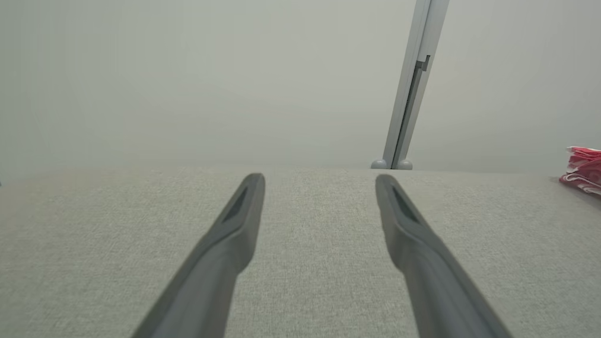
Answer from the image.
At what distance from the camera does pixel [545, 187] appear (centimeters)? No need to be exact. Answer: 40
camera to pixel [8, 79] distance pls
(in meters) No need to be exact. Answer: 0.65
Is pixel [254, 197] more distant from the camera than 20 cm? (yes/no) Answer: No
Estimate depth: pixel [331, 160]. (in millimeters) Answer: 732
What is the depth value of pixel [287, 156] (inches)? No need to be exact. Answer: 29
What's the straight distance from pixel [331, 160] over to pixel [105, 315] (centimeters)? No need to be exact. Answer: 57
